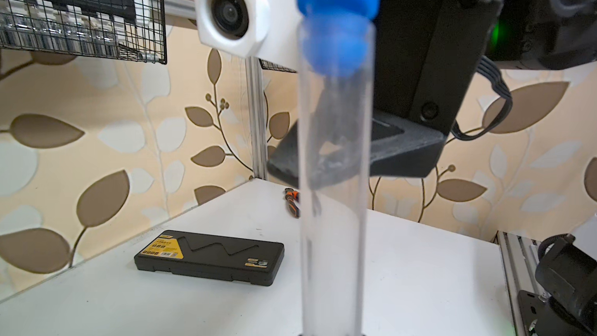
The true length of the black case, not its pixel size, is 248 mm.
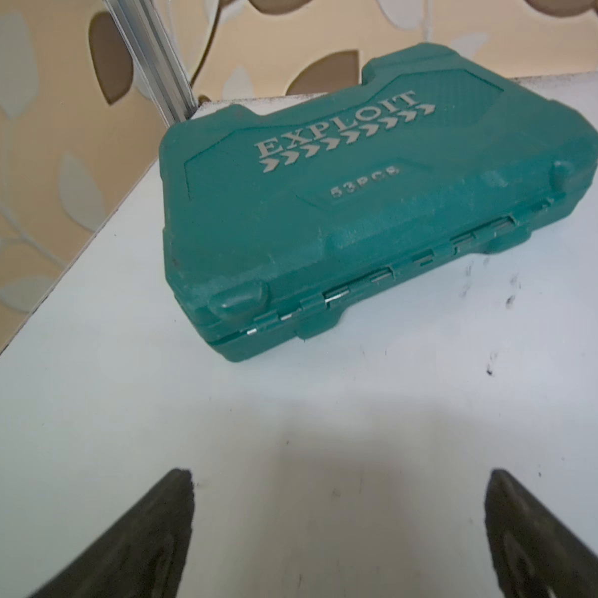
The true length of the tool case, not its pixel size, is 233 mm.
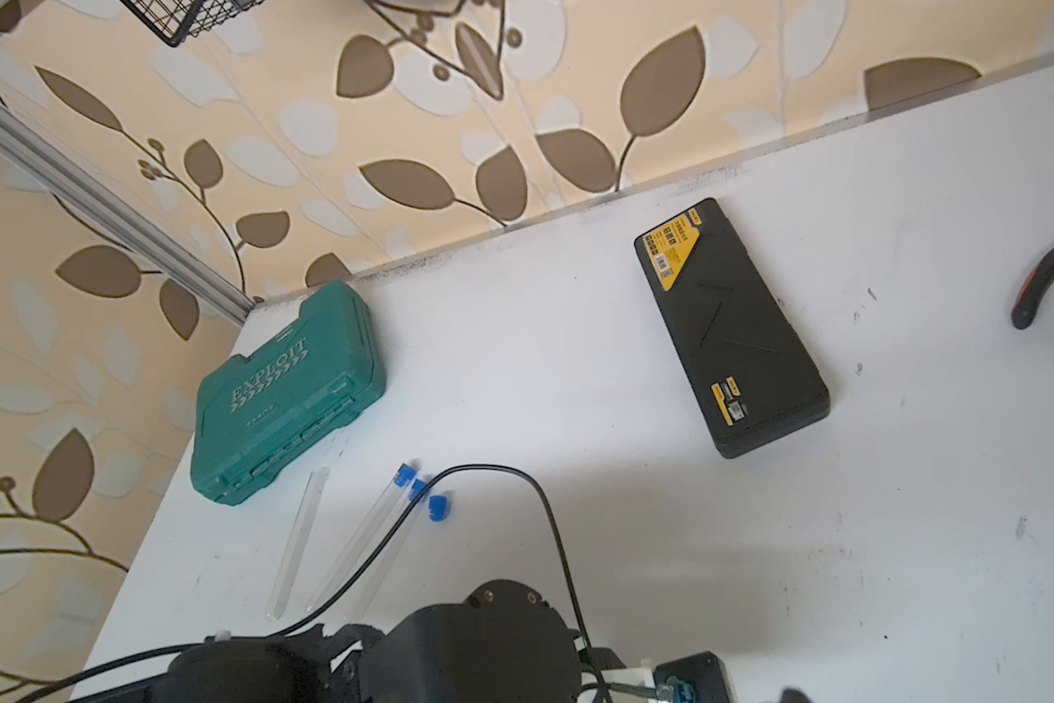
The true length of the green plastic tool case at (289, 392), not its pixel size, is 262 mm.
